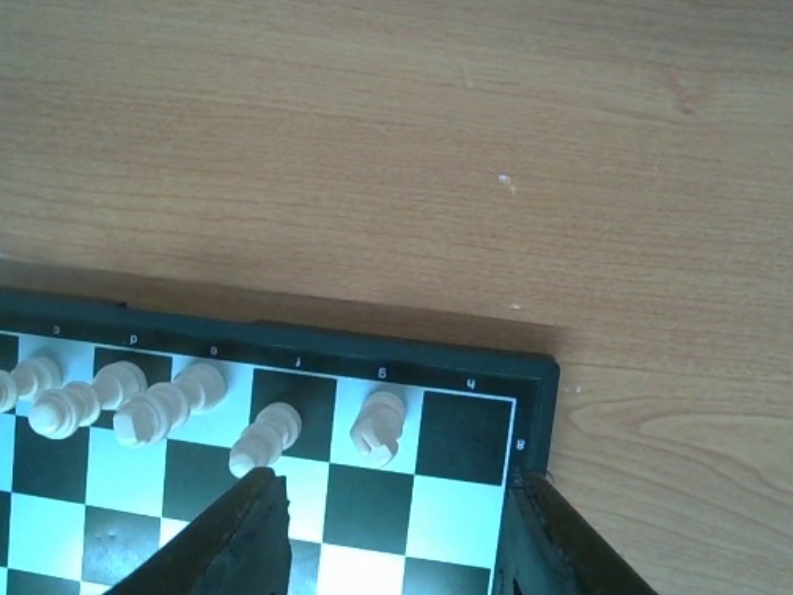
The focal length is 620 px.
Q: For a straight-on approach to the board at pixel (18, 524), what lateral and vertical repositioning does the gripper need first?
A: Translate 153 mm left and 119 mm down.
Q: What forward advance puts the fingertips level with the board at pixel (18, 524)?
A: The board at pixel (18, 524) is 104 mm ahead.
